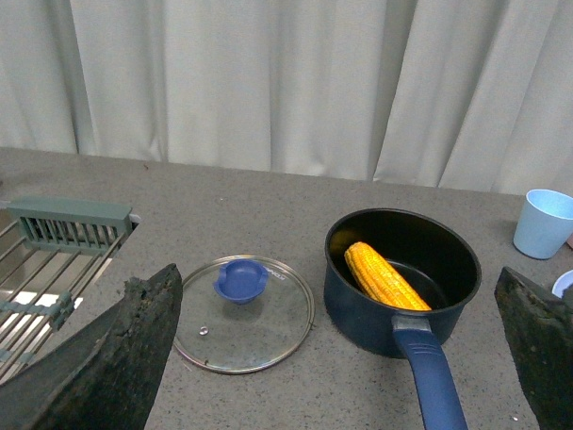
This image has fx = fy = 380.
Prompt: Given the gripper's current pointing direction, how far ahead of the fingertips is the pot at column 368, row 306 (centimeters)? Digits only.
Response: 18.8

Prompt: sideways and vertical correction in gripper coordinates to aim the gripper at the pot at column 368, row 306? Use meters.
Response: 0.055 to the right; 0.196 down

